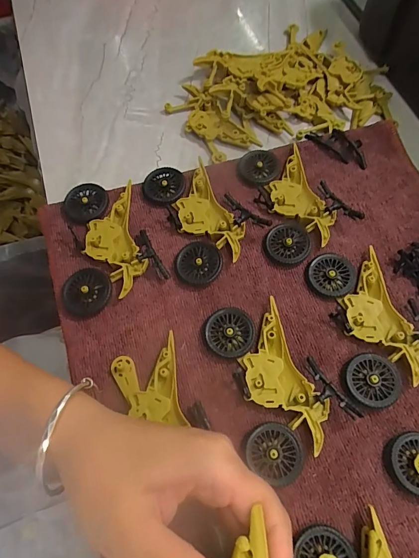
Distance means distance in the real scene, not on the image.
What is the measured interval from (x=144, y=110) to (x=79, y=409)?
0.301 metres

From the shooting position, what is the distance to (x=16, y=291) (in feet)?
1.486

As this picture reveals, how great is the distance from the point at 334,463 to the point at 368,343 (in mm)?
87

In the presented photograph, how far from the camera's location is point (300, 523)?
223mm

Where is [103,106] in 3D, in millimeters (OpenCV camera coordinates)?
(-108, -176, 366)

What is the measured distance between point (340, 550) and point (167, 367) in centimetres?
15.0

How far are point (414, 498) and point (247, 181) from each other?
264mm

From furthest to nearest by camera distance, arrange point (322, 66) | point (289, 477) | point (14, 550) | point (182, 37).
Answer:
point (182, 37) → point (322, 66) → point (14, 550) → point (289, 477)

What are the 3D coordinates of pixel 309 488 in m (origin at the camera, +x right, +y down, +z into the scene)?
(0.065, 0.135, 0.231)

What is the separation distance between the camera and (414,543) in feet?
0.719

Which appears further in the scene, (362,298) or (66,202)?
(66,202)

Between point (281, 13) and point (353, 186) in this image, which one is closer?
point (353, 186)

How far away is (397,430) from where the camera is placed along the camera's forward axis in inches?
9.49

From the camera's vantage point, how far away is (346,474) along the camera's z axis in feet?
0.769

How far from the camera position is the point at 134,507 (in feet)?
0.487

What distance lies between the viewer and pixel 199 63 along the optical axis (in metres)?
0.370

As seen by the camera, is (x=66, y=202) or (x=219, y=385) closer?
(x=219, y=385)

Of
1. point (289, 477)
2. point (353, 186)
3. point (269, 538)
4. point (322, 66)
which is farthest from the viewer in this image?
point (322, 66)

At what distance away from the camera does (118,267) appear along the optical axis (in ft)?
0.925

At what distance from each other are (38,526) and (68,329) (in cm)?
15.0

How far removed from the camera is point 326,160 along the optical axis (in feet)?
1.104

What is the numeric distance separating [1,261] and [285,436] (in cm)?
35.7

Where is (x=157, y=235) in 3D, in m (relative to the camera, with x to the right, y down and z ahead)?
(-0.044, -0.037, 0.303)
